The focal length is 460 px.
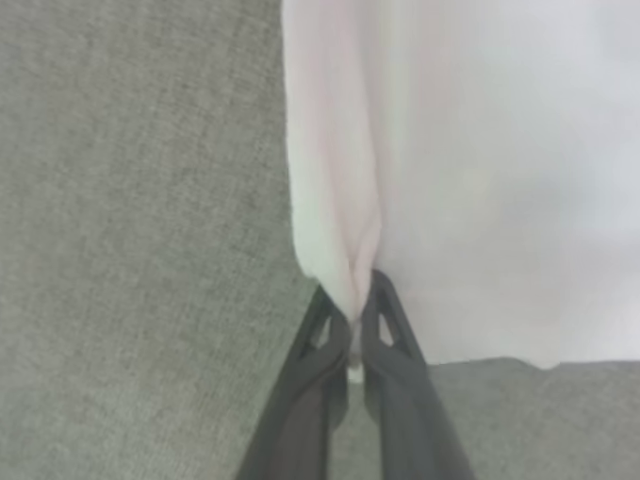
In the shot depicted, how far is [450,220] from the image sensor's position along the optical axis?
3.74 inches

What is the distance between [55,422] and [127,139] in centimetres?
8.5

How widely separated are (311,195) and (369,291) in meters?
0.023

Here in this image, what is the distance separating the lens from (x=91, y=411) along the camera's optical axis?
13.1 centimetres

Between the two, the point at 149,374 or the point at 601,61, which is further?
the point at 149,374

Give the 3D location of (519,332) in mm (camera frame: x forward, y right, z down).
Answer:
(98, 44, 21)

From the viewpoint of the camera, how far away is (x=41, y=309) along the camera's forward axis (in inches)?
4.97

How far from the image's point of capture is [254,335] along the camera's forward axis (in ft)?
0.368

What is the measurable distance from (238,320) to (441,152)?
61 mm

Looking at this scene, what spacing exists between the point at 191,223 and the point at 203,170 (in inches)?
0.51

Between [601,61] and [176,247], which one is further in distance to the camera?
[176,247]

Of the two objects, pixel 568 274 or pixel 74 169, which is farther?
pixel 74 169

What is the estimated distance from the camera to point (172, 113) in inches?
4.11

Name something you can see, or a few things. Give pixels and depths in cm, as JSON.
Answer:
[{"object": "white sleeve", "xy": [577, 210], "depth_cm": 8.9}]

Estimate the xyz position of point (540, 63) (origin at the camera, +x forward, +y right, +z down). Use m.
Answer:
(0.085, 0.042, -0.034)

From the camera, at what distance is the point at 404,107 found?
9.2 cm

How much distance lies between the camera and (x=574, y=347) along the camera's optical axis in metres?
0.096

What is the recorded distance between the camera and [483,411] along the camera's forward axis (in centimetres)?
10.4
